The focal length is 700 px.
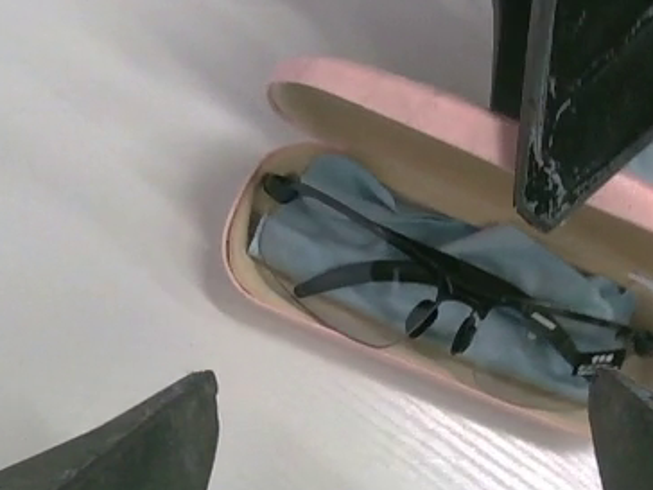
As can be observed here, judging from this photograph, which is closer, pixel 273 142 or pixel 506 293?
pixel 506 293

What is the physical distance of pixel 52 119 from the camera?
261 millimetres

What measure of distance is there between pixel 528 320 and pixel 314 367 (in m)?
0.07

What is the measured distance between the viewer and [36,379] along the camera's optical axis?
0.23 meters

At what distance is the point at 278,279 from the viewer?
239 mm

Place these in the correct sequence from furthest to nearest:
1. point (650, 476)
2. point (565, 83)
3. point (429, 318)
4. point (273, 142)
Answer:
point (273, 142), point (429, 318), point (565, 83), point (650, 476)

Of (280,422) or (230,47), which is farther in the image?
(230,47)

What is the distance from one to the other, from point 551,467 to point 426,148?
0.392ft

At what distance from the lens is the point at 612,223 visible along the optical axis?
0.626ft

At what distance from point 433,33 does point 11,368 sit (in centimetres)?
20.4

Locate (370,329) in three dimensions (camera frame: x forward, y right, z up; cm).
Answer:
(23.3, 1.5, -2.8)

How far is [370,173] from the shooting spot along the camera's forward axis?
243 millimetres

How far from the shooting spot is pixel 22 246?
0.791ft

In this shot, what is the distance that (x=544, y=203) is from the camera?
0.583 ft

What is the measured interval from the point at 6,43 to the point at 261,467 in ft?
0.58

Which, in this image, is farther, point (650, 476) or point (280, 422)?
point (280, 422)

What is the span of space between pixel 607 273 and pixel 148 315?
15.8 centimetres

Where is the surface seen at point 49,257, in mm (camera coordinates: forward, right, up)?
(241, -90, -5)

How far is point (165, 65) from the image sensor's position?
275mm

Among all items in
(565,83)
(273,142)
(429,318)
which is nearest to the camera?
(565,83)

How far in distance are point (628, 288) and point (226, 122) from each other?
159 mm

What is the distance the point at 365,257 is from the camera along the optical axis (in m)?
0.24

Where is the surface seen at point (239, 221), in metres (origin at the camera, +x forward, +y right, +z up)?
(0.239, -0.028, 0.007)
